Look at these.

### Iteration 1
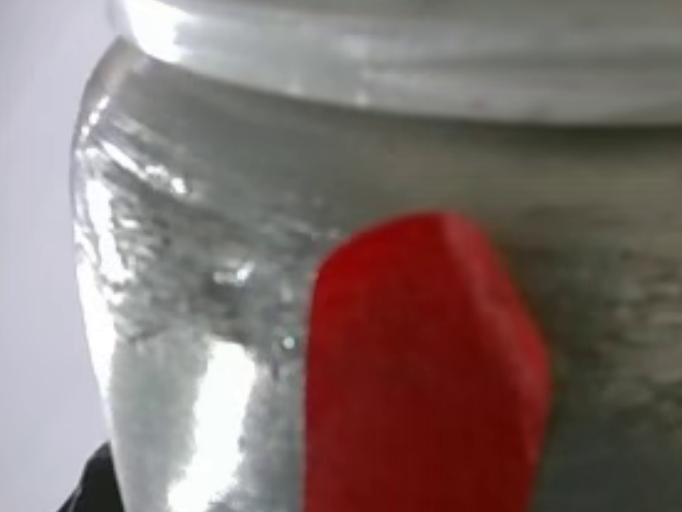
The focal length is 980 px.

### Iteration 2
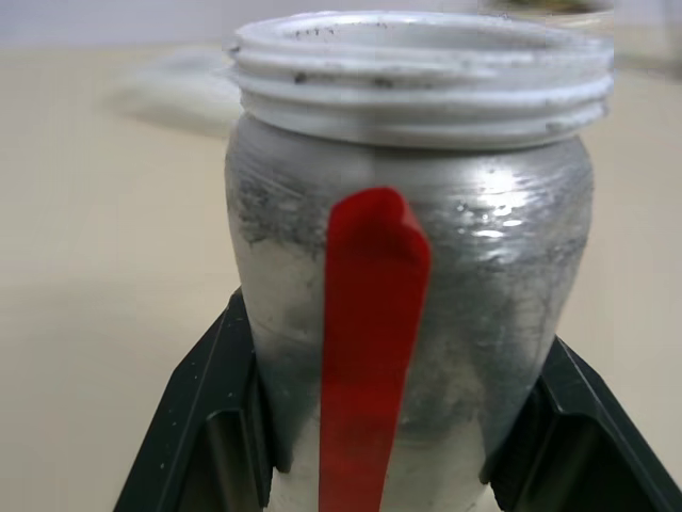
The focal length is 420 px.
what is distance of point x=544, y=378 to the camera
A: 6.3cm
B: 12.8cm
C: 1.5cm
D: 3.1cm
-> A: 6.3cm
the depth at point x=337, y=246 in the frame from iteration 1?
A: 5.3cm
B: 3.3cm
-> A: 5.3cm
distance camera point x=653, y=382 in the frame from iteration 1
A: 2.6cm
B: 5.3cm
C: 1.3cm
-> B: 5.3cm
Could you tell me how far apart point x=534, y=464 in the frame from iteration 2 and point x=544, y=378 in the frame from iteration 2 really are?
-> 1.3cm
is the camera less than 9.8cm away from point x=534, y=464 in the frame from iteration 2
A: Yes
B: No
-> A: Yes
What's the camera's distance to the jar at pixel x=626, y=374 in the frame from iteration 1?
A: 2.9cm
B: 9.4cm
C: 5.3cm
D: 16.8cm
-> C: 5.3cm
